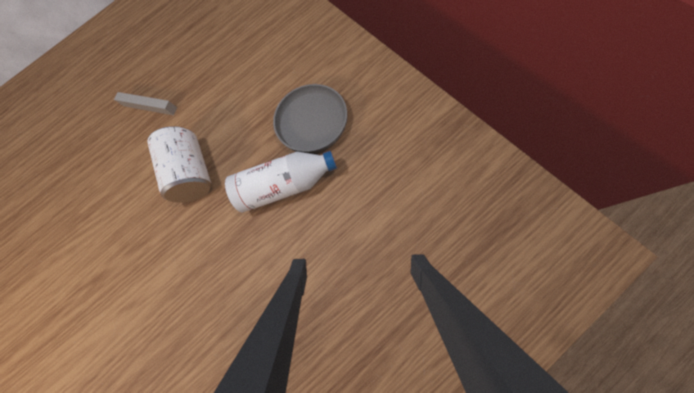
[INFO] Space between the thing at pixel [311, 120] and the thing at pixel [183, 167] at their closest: 13 centimeters
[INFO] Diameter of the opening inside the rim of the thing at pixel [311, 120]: 13 centimeters
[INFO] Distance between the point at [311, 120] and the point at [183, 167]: 22 centimeters
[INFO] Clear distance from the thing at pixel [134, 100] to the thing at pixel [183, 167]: 9 centimeters
